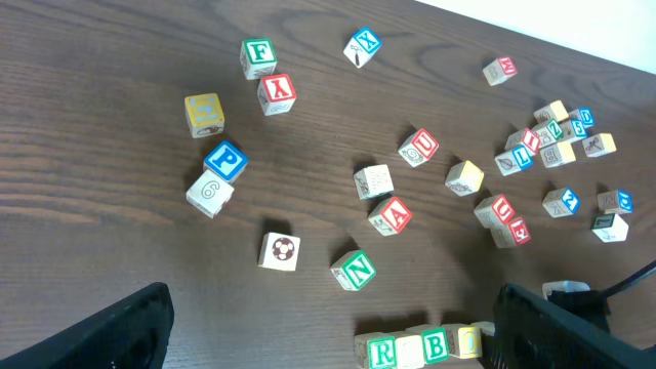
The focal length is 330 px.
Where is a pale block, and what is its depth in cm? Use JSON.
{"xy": [281, 245], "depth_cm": 30.5}
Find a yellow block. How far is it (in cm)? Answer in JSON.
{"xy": [203, 109], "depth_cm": 31.1}
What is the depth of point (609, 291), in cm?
28.7
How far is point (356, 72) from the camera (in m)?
0.428
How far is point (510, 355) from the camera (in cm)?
8.2
